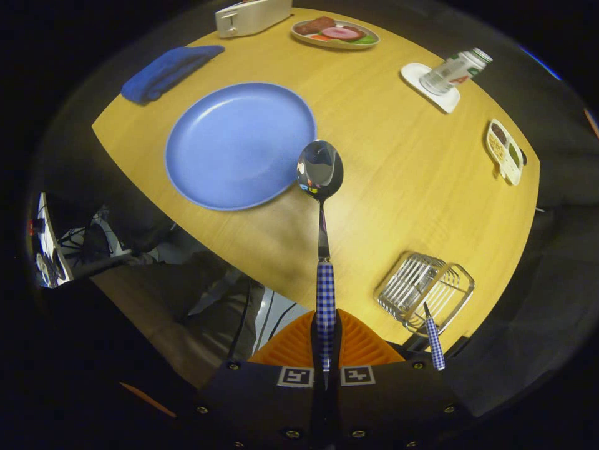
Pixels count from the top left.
> Which is closer: the white coaster at [449, 102], the spoon at [321, 187]?
Options: the white coaster | the spoon
the spoon
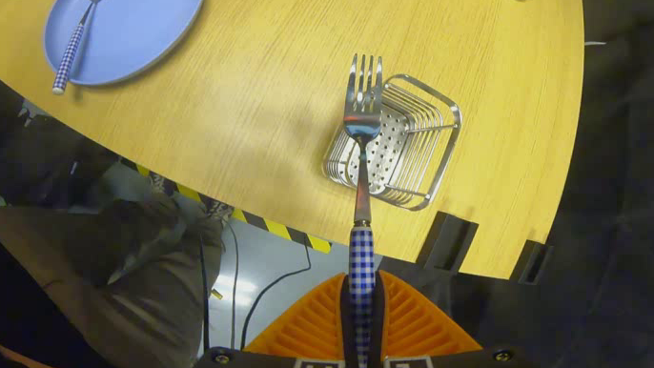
> Which is closer: the blue plate at [148, 2], the surface at [611, 267]?
Options: the blue plate at [148, 2] | the surface at [611, 267]
the blue plate at [148, 2]
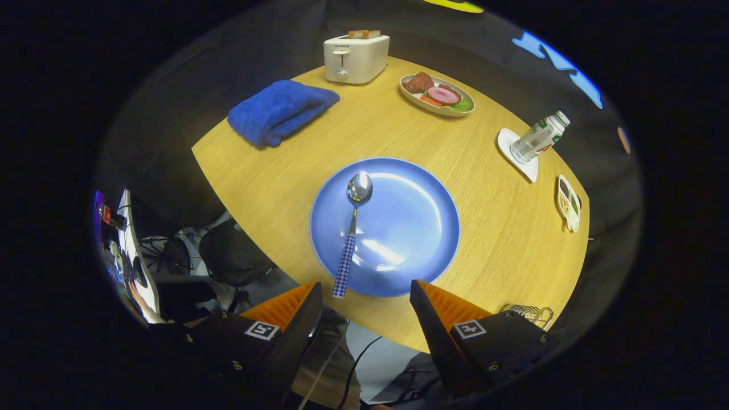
> Which is closer: the folded blue towel at [279, 110], the chair at [233, 255]?
Options: the folded blue towel | the chair
the folded blue towel
